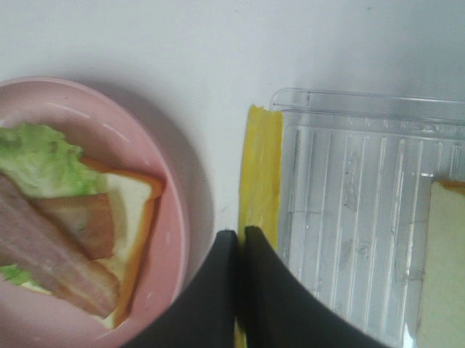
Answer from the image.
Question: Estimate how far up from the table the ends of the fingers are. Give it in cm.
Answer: about 13.4 centimetres

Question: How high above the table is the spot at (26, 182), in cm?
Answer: about 2.6 centimetres

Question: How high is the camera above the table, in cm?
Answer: about 25.0 centimetres

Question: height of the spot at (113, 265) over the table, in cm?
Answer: about 2.8 centimetres

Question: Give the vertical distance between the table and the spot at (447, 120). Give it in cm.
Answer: about 0.0 centimetres

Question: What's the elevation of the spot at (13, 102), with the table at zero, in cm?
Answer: about 1.8 centimetres

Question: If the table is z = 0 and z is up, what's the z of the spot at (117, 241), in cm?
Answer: about 2.7 centimetres

